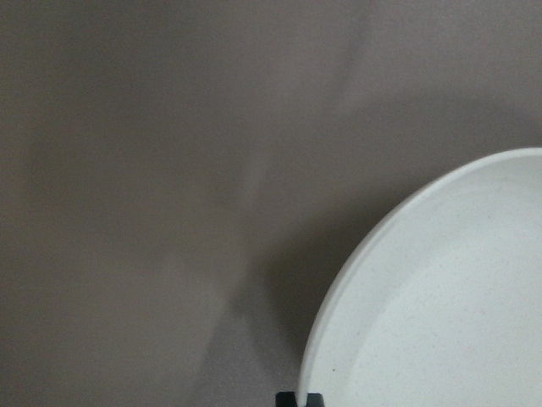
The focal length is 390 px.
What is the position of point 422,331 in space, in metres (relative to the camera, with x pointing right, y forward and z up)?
(0.069, 0.182, -0.058)

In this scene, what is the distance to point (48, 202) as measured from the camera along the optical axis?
169 mm

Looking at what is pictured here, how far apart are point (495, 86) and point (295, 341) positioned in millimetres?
155

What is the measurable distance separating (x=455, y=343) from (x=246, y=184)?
0.124 meters

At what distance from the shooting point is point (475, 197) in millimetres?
174

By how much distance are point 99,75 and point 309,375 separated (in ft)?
0.488

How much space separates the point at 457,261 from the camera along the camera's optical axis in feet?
0.597

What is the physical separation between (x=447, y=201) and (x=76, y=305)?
0.171 m

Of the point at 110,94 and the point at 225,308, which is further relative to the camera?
the point at 225,308

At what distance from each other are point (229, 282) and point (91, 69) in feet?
0.360

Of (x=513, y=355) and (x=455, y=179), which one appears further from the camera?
(x=513, y=355)

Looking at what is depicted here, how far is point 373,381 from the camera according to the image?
177 mm

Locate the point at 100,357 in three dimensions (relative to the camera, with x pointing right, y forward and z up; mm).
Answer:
(-80, 183, -70)

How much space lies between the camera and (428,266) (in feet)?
0.587

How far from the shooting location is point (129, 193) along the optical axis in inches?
6.79

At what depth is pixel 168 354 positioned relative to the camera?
190 mm

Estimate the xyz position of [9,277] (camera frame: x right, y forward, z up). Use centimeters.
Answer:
(-11.5, 17.2, -3.1)

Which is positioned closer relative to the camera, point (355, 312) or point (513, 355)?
point (355, 312)

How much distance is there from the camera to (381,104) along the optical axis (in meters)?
0.180

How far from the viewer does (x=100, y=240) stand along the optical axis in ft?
0.572
